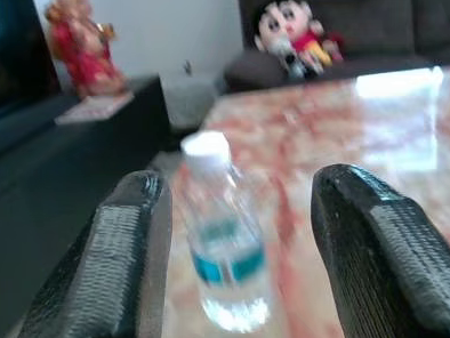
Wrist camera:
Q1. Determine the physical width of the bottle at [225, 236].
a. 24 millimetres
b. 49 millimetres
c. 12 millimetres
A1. b.

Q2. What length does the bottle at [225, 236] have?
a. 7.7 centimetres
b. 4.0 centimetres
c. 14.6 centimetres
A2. c.

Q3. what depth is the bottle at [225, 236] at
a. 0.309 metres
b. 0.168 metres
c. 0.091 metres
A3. a.

